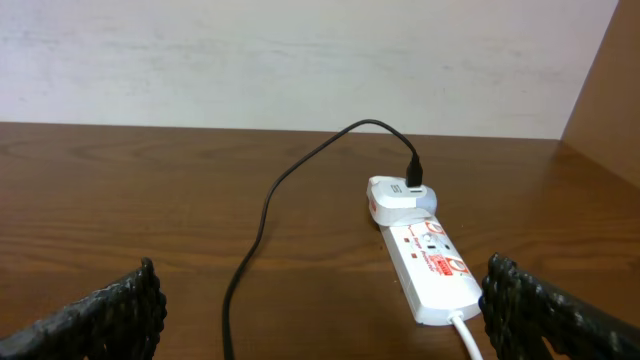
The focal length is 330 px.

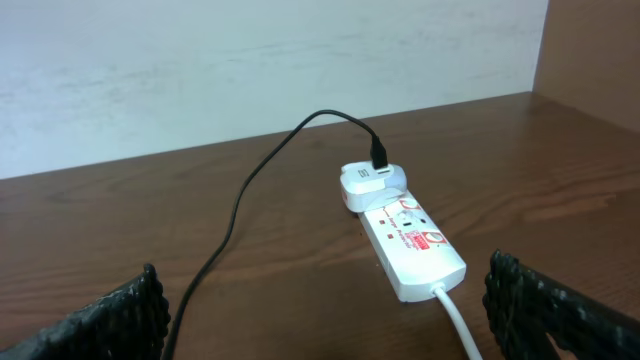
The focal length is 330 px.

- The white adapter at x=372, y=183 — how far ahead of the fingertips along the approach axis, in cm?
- ~23.0 cm
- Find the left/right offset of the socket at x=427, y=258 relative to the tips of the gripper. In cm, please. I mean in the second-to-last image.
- right by 10.3 cm
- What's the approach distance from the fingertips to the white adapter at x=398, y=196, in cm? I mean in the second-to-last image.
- ~22.8 cm
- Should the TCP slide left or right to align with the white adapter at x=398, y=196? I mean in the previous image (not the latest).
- right
